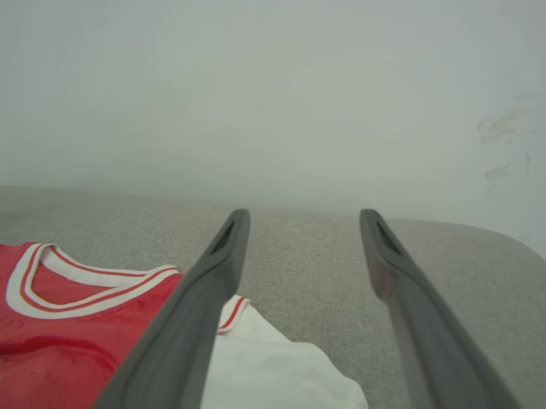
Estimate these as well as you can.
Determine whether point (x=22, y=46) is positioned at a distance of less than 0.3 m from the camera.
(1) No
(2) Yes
1
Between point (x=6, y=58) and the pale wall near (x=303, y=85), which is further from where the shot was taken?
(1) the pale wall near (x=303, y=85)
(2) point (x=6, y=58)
2
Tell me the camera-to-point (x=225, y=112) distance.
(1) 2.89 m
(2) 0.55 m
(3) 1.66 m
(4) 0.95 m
2
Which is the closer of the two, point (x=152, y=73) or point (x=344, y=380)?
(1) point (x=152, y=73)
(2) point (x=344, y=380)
2
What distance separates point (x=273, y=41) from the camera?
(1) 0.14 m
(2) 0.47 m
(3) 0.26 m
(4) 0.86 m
2
